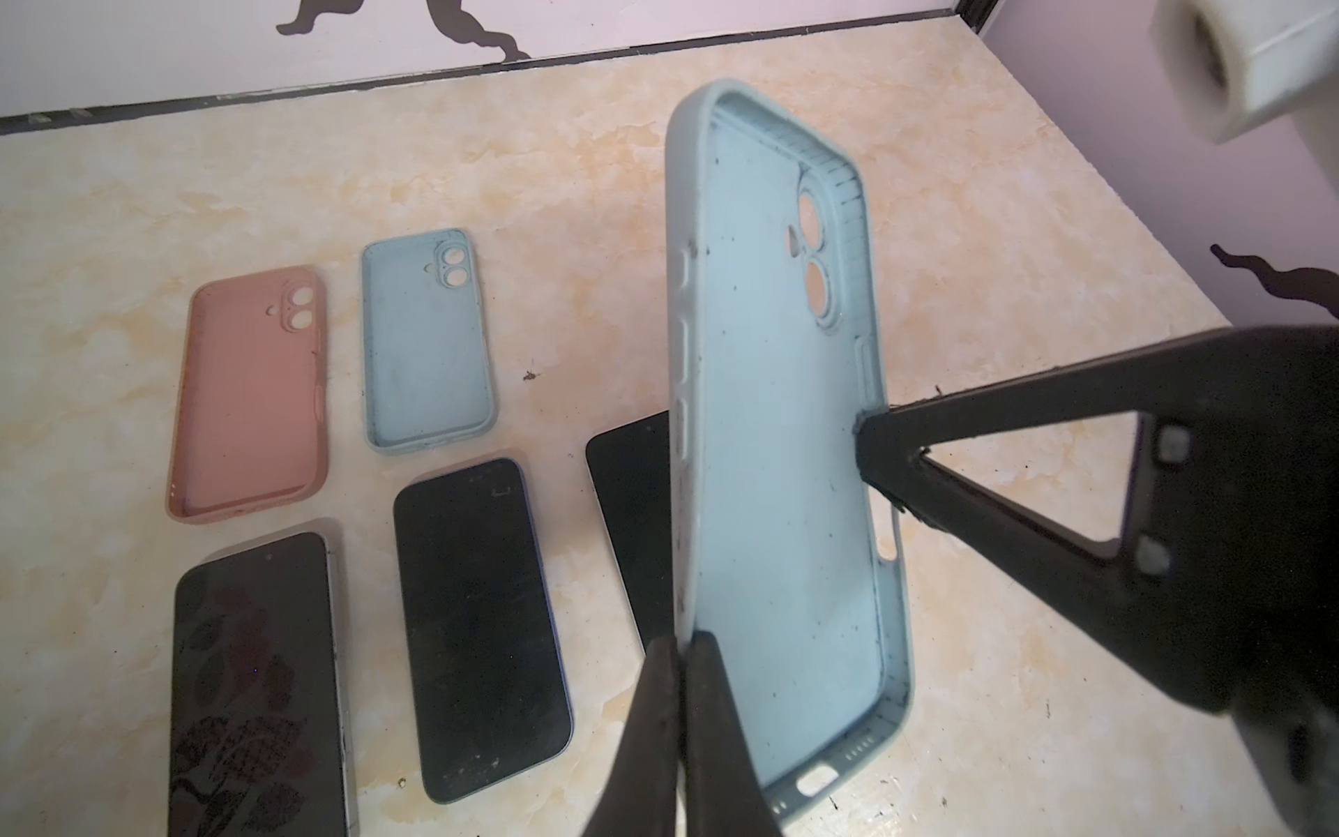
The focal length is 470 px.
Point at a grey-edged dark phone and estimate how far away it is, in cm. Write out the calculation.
Pixel: (252, 689)
Edges: (171, 684), (339, 684)
Span in the image = 339 − 171 = 168 px
True span ≈ 7.6 cm
Distance = focal length × true span ÷ span in the image = 470 × 7.6 ÷ 168 = 21.3 cm
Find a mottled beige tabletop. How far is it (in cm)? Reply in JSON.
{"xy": [1015, 290], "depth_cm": 38.6}
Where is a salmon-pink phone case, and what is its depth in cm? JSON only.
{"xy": [247, 392], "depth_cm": 28.4}
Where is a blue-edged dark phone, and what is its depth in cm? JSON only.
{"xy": [482, 624], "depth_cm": 24.4}
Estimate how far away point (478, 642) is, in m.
0.24
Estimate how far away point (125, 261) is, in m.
0.31
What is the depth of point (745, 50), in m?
0.48
